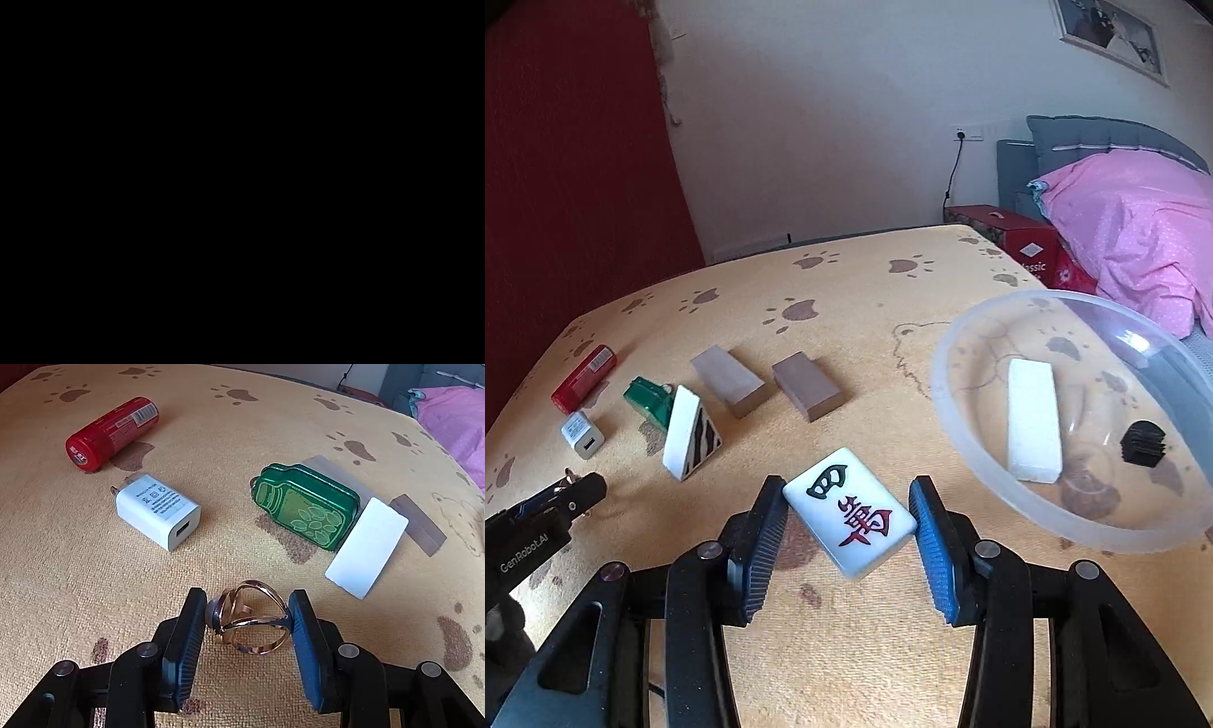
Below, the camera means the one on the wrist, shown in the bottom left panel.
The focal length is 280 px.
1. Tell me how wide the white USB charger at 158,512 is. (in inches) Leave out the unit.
1.3
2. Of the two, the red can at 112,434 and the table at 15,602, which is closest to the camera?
table
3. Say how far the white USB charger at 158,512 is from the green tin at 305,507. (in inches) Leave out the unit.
3.4
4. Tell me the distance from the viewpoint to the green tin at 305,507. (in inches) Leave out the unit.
6.7
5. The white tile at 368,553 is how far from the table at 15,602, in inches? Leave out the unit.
8.2
